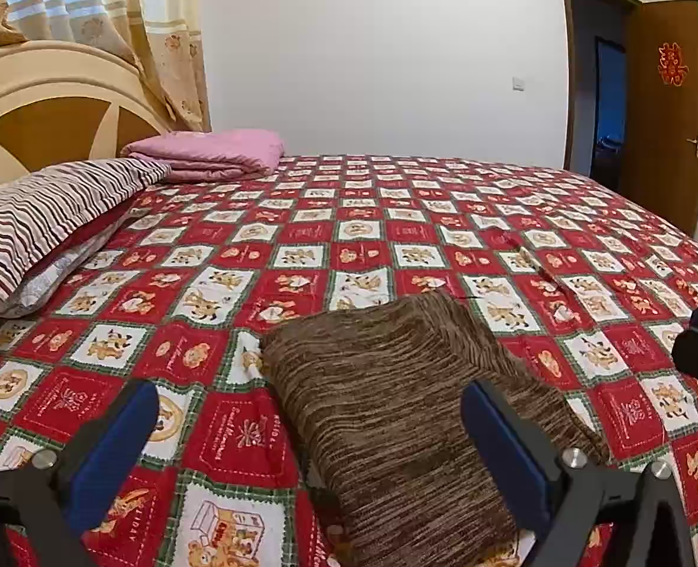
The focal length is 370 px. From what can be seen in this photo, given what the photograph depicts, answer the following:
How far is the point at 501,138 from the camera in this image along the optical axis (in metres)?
2.180

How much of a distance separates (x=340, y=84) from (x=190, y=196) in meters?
1.503

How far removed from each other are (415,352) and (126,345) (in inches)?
11.86

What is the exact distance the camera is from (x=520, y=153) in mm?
2229

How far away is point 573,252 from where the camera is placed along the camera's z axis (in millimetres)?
592

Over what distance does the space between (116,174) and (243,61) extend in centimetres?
166.9

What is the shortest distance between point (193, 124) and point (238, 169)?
2.142ft

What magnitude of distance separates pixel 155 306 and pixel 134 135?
1086 mm

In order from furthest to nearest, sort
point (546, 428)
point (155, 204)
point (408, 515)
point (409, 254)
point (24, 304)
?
point (155, 204) > point (409, 254) > point (24, 304) > point (546, 428) > point (408, 515)

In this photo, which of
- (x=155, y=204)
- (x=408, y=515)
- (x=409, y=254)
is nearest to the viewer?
(x=408, y=515)

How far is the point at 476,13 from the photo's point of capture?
178.4cm

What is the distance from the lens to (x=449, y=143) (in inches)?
86.12

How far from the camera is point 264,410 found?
27.2 centimetres

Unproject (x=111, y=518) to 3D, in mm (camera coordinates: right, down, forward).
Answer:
(-156, 165, 171)

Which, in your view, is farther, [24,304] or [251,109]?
[251,109]

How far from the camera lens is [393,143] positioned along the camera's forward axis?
2169mm

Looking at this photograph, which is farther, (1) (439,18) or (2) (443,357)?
(1) (439,18)

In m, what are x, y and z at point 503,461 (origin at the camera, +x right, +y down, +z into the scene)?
(0.042, 0.046, 0.082)

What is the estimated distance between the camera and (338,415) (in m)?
0.243

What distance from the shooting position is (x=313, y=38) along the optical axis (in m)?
1.823

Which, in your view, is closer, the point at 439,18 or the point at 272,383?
the point at 272,383

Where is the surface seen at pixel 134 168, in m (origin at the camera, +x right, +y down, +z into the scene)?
(-0.464, -0.253, 0.667)

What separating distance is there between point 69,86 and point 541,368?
4.244 ft
